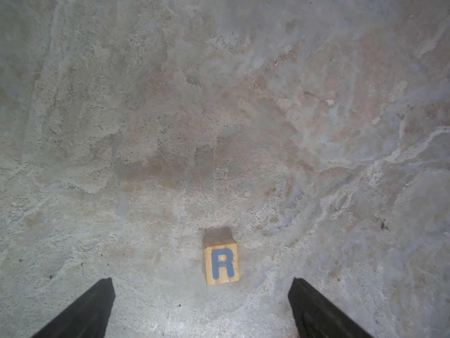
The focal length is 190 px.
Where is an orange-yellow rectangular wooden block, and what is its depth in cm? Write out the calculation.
Position in the image: (221, 254)
Edge pixels: (205, 263), (238, 260)
Apparent size = √((238 - 205)² + (263 - 260)²) = 33 px
Actual size ≈ 2.9 cm
Depth = focal length × actual size / apparent size = 190 × 2.9 / 33 = 16.7 cm
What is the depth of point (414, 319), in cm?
19.8
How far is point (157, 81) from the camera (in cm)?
17.2
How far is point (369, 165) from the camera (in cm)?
19.6
